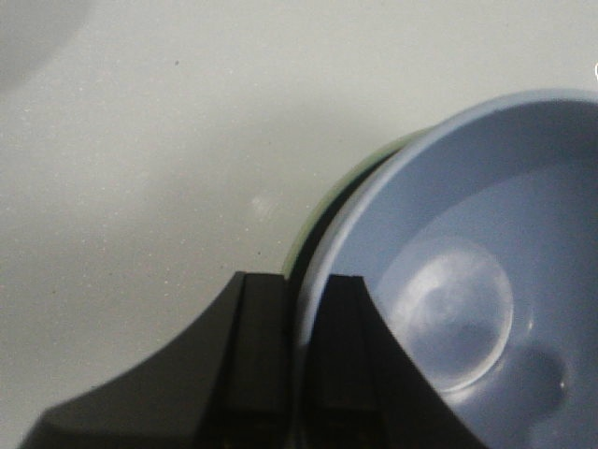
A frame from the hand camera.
Query: Would you say pixel x=437, y=22 or pixel x=444, y=200 is farther from the camera?
Result: Out of pixel x=437, y=22 and pixel x=444, y=200, the one further from the camera is pixel x=437, y=22.
Query: Depth of pixel x=472, y=89 from the viewer? Roughly is fine.
Result: Looking through the camera, pixel x=472, y=89 is about 206 mm away.
Query: How far from the camera would you say pixel x=9, y=266 is? Roughly is fine.
Result: Pixel x=9, y=266 appears at a camera distance of 169 mm.
Query: Is the camera more than 100 mm away from pixel x=576, y=92? (Y/N)
Result: Y.
Query: how far away is pixel x=294, y=102 from the camera in this shot
Roughly is fine.
Result: Pixel x=294, y=102 is at a depth of 189 mm.
Query: What depth does the camera see pixel x=288, y=125 at? Roughly is fine.
Result: Judging by eye, pixel x=288, y=125 is 189 mm from the camera.
